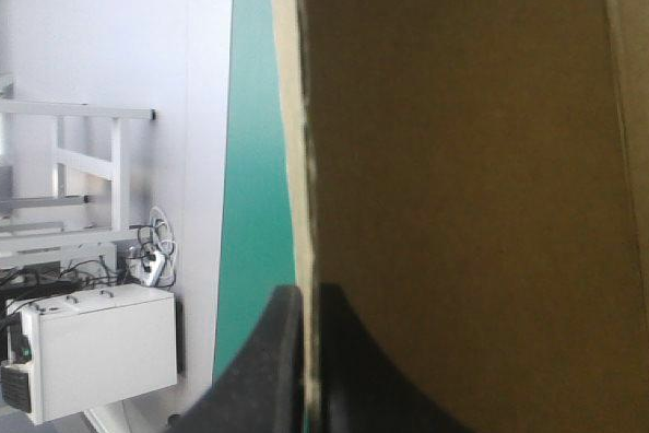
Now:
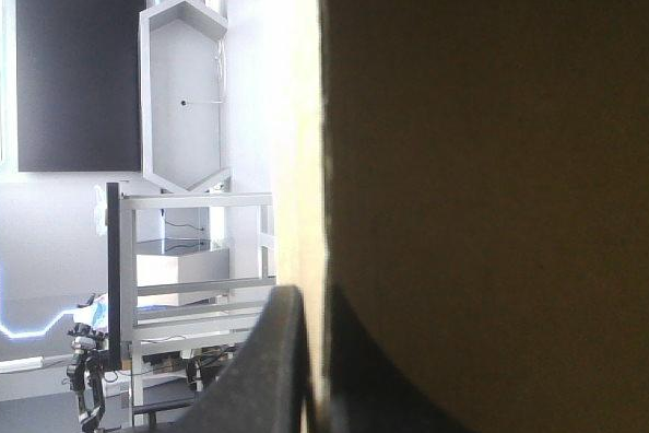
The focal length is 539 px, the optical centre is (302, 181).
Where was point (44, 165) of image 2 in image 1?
out of view
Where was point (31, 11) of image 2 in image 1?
out of view
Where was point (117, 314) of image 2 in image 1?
out of view
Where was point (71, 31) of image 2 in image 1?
out of view
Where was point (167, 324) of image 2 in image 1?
out of view
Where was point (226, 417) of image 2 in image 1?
on the gripper
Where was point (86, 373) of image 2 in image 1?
out of view
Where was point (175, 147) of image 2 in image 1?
out of view
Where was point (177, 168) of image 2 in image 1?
out of view
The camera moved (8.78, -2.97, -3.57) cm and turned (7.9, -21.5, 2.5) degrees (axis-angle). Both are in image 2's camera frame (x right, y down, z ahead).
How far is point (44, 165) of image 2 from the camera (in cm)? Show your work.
Match in image 1: out of view, so can't triangulate
Depth by eye ~ 327.7 cm
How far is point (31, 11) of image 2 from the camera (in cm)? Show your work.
Match in image 1: out of view, so can't triangulate
Depth by eye ~ 311.1 cm
